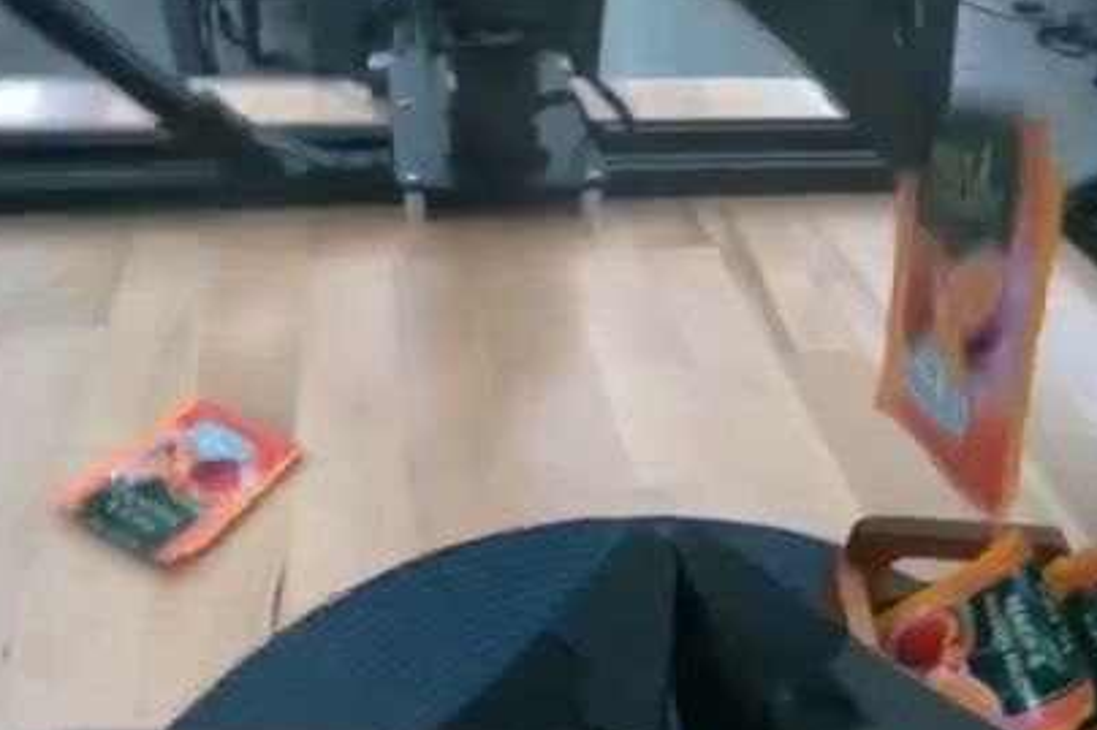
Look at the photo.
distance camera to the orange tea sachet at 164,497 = 34.6 cm
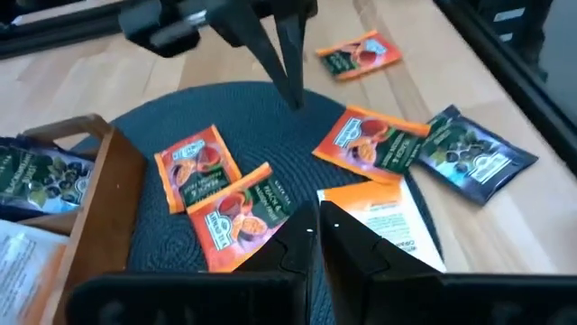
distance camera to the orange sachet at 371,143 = 24.1 cm
